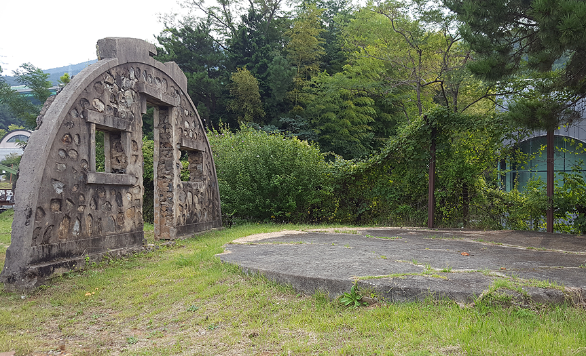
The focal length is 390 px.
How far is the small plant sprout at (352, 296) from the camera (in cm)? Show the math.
Edge pixels: (339, 302), (357, 287)
Real size ≈ 18.0 cm
Apparent size = √((357 - 339)² + (302 - 287)²) = 23 px
Depth = focal length · real size / apparent size = 390 · 18.0 / 23 = 305.2 cm
